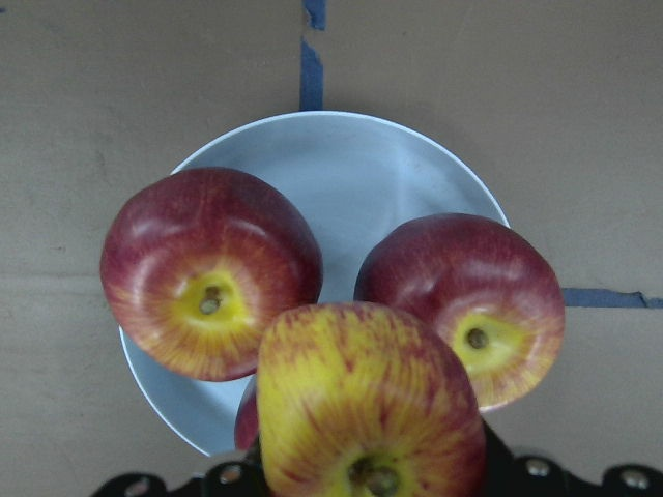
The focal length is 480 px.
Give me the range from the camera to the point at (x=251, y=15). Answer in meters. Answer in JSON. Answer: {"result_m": 0.197}
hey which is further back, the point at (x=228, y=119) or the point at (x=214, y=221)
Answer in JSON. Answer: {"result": "point at (x=228, y=119)"}
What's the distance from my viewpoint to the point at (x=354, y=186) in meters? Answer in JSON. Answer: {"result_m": 0.214}
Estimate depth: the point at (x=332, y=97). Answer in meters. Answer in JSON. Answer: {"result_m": 0.208}
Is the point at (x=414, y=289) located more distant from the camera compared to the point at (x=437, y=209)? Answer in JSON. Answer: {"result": false}
